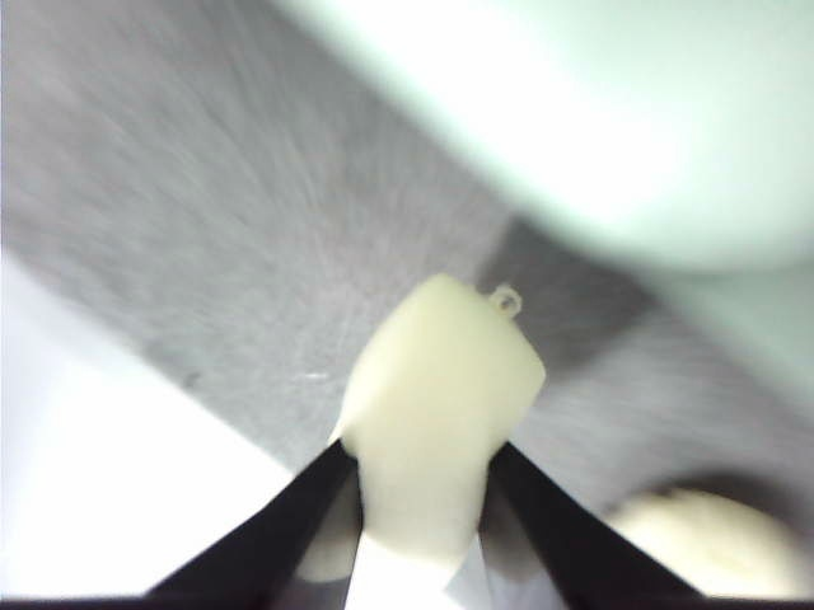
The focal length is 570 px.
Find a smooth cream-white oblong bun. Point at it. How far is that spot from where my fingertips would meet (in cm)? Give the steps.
Where the fingertips would meet: at (421, 440), depth: about 12.3 cm
Smooth cream-white oblong bun: at (448, 374), depth: about 10.3 cm
Forward = object depth - fingertip depth = 10.3 - 12.3 = -2.0 cm
Right of the fingertips: about 0.5 cm
Down from the fingertips: about -1.7 cm
Distance = sqrt(forward^2 + right^2 + down^2) = sqrt((-2.0)^2 + 0.5^2 + (-1.7)^2) = 2.7 cm
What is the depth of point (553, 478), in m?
0.178
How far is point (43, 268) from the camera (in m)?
0.201
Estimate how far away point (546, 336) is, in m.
0.162
